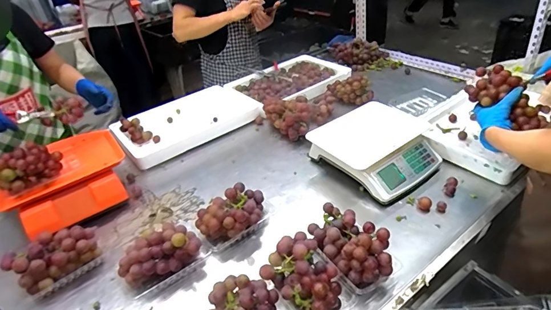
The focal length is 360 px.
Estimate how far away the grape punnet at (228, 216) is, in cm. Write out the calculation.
Opposite edges: (202, 236), (263, 194)
Physical size ≈ 16.9 cm
Size in the image = √((263 − 202)² + (236 − 194)²) = 74 px
Distance = focal length × physical size / size in the image = 360 × 16.9 / 74 = 82.2 cm
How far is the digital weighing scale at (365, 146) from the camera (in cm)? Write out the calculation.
Opposite edges: (305, 136), (442, 161)
Physical size ≈ 37.6 cm
Size in the image = √((442 − 305)² + (161 − 136)²) = 139 px
Distance = focal length × physical size / size in the image = 360 × 37.6 / 139 = 97.4 cm
